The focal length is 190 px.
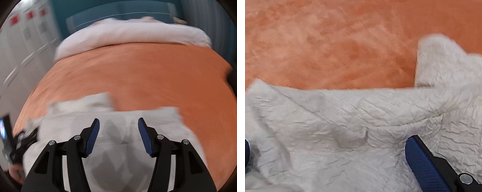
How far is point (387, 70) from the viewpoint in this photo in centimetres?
20.5

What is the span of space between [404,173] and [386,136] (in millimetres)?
27

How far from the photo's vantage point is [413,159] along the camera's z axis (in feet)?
0.341

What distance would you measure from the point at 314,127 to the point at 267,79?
103 mm

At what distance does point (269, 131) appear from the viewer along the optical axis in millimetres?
122

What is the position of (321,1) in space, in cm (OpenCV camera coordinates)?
(-7.0, -17.0, 31.1)

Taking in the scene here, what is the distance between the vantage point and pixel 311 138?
0.121 m

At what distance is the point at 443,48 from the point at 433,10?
0.632 ft

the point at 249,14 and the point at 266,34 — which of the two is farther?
the point at 249,14

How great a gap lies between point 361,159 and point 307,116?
0.045 m

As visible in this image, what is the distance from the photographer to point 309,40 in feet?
0.762

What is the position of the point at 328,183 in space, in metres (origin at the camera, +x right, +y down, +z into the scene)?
(-0.019, 0.053, 0.106)

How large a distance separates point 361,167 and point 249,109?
0.095 meters

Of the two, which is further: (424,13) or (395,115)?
(424,13)

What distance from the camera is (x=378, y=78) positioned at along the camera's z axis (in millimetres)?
196

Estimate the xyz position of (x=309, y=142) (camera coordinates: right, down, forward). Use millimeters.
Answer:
(-34, 31, 121)

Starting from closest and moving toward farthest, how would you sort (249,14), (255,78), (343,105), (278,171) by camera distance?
(278,171) → (343,105) → (255,78) → (249,14)

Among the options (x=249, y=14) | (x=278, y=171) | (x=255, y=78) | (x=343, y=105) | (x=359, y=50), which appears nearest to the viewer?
(x=278, y=171)

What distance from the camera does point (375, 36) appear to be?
241mm

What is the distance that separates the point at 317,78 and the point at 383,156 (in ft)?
0.362

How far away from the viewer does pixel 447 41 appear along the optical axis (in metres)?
0.154

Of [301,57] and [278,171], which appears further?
[301,57]

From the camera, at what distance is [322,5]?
29.9 centimetres
